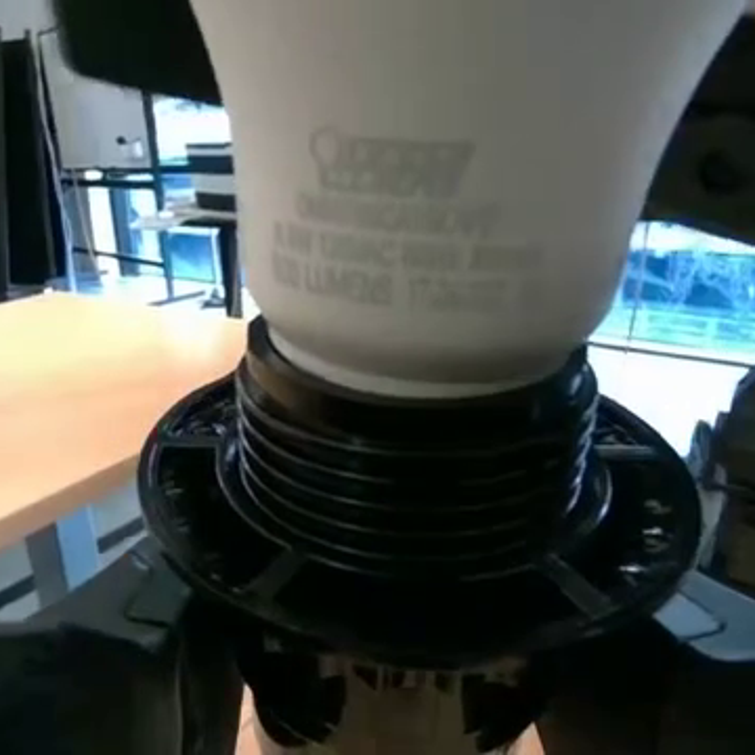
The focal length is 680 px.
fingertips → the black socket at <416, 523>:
4.2 centimetres.
